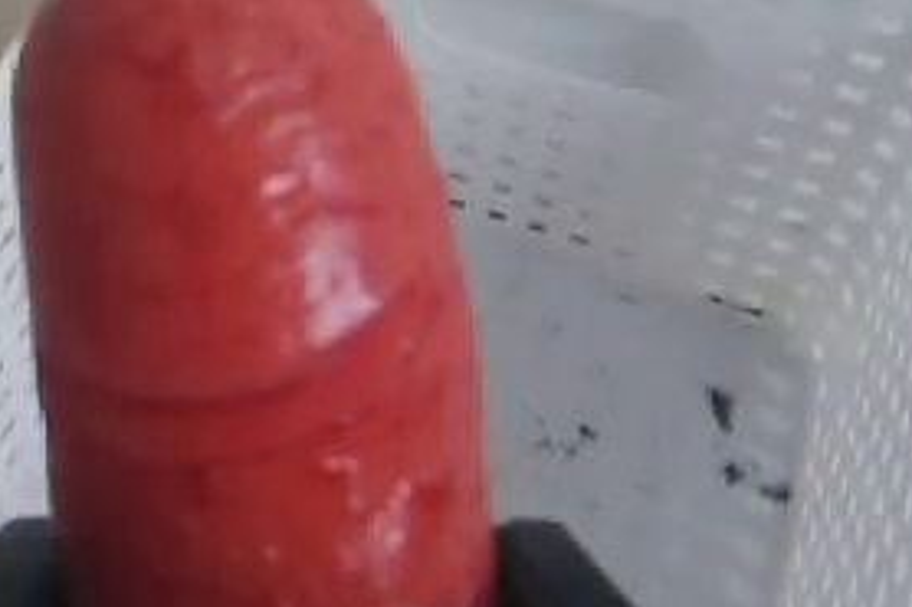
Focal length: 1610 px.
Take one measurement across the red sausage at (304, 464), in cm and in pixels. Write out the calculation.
True size ≈ 2.6 cm
Edges: (54, 486), (483, 450)
Size in pixels = √((483 - 54)² + (486 - 450)²) = 431 px
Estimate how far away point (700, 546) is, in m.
0.28
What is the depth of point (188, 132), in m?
0.09
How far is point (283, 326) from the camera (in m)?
0.09
